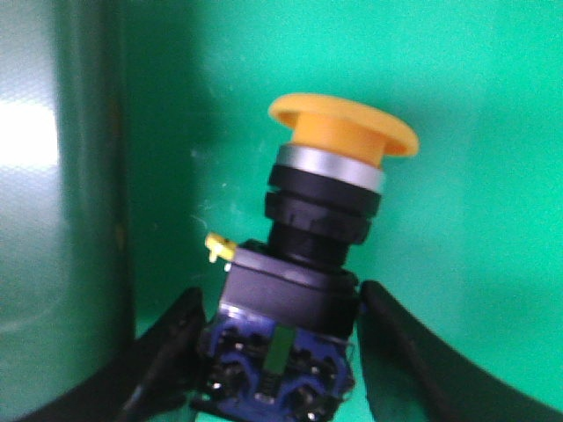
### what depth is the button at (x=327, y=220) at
3.8 in

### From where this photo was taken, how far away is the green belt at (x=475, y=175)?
6.0 in

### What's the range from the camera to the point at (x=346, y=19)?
5.4 in

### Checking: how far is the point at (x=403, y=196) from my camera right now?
5.9 in

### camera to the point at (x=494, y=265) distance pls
6.2 in

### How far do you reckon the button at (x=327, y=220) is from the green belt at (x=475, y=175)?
3.2 in

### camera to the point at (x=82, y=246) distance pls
3.7 in

